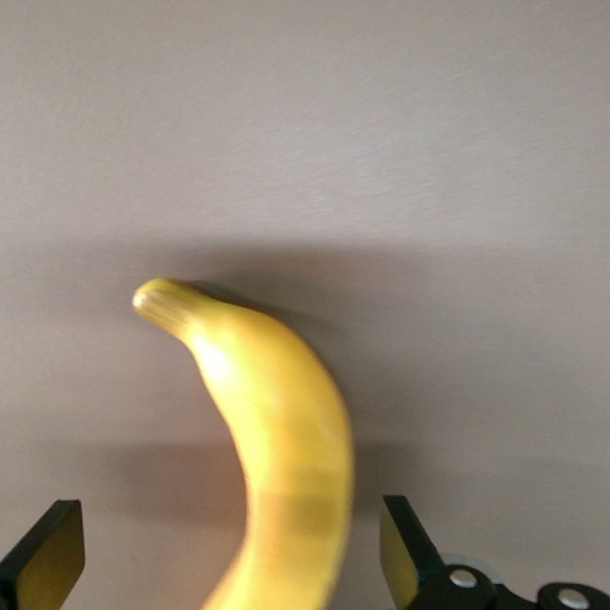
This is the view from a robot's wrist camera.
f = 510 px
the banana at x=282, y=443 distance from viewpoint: 0.17 metres.
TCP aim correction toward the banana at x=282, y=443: Right by 0.02 metres, up by 0.02 metres.
